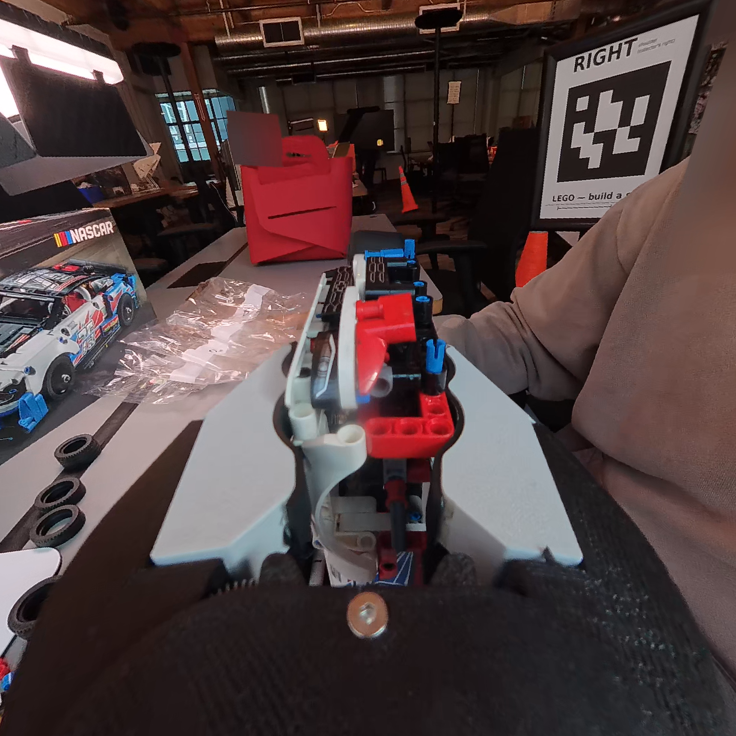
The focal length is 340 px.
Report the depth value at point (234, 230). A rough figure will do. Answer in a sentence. That's 65 inches.
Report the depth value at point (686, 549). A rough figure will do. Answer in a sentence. That's 10 inches.
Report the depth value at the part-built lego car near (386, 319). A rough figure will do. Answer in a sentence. That's 4 inches.
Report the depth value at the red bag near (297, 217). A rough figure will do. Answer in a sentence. That's 38 inches.
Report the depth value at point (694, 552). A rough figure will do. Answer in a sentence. That's 9 inches.
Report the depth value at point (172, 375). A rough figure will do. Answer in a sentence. That's 22 inches.
